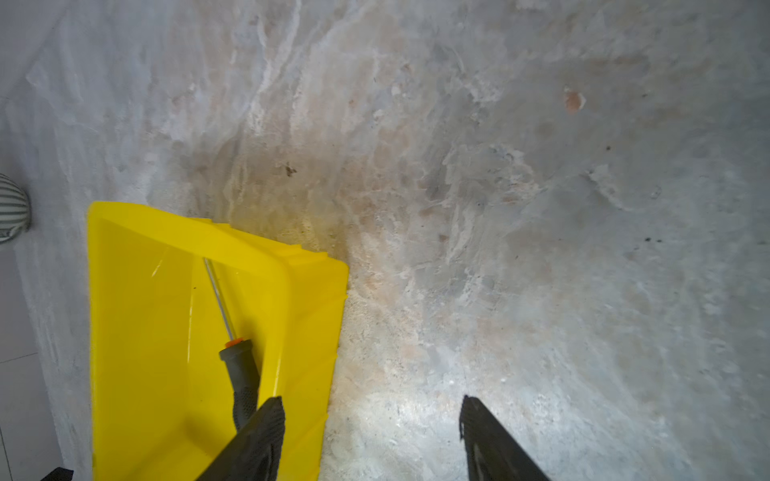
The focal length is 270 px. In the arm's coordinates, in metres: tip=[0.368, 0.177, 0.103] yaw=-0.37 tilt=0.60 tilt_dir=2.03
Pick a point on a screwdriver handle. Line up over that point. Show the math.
Screwdriver handle: at (236, 354)
Spot straight below the gripper: (433, 324)
Error right in the picture ~ -0.158 m
Error up in the picture ~ -0.042 m
Picture right, in the arm's axes = (cos(yaw), sin(yaw)) = (cos(-0.37), sin(-0.37)) = (0.932, -0.362)
Picture up, in the arm's axes = (-sin(yaw), cos(yaw)) = (0.362, 0.932)
Move = error right * picture right + error up * picture up = -0.158 * (0.932, -0.362) + (-0.042) * (0.362, 0.932) = (-0.162, 0.018) m
Target = tip + move = (0.368, 0.177) + (-0.162, 0.018) = (0.206, 0.195) m
Distance to move = sqrt((-0.162)**2 + 0.018**2) = 0.163 m
Lined up before the move (within 0.02 m)? 0.163 >= 0.02, so no
